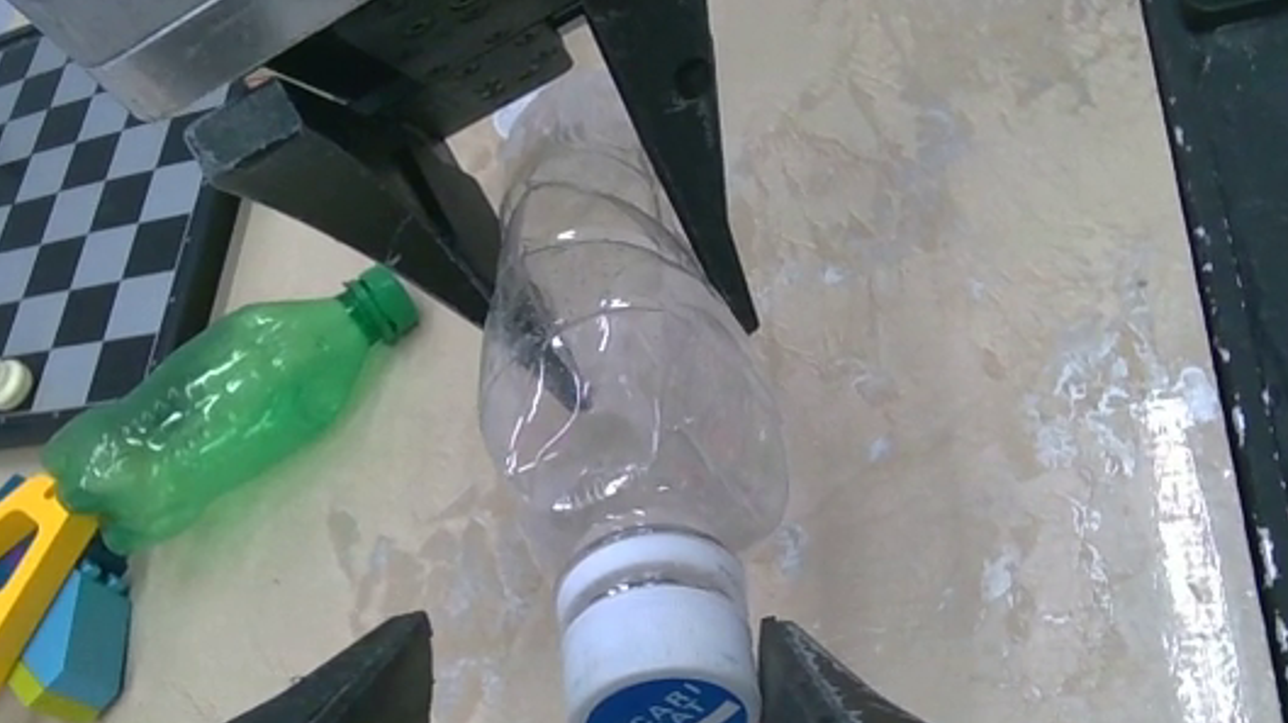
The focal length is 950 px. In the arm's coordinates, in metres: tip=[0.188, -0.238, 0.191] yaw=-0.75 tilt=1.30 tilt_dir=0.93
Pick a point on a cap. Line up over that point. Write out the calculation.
Cap: at (663, 699)
Going straight down, the gripper lands at: (591, 646)
Offset right in the image ~ 0.014 m
Offset up in the image ~ -0.010 m
Image right, in the arm's axes = (cos(yaw), sin(yaw)) = (cos(-0.75), sin(-0.75)) = (0.732, -0.682)
Image up, in the arm's axes = (-sin(yaw), cos(yaw)) = (0.682, 0.732)
Move = offset right * image right + offset up * image up = 0.014 * (0.732, -0.682) + (-0.010) * (0.682, 0.732) = (0.003, -0.017) m
New position = tip + move = (0.188, -0.238) + (0.003, -0.017) = (0.191, -0.255) m
Distance to move = sqrt(0.003**2 + (-0.017)**2) = 0.017 m
Already lined up (within 0.02 m)? 0.017 < 0.02, so yes
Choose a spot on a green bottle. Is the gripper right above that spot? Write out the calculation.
Green bottle: at (264, 383)
Going straight down, the gripper lands at: (591, 646)
Offset right in the image ~ -0.206 m
Offset up in the image ~ 0.164 m
Image right, in the arm's axes = (cos(yaw), sin(yaw)) = (cos(-0.75), sin(-0.75)) = (0.732, -0.682)
Image up, in the arm's axes = (-sin(yaw), cos(yaw)) = (0.682, 0.732)
Move = offset right * image right + offset up * image up = -0.206 * (0.732, -0.682) + 0.164 * (0.682, 0.732) = (-0.039, 0.261) m
New position = tip + move = (0.188, -0.238) + (-0.039, 0.261) = (0.149, 0.023) m
Distance to move = sqrt((-0.039)**2 + 0.261**2) = 0.264 m
Lined up (within 0.02 m)? 0.264 >= 0.02, so no
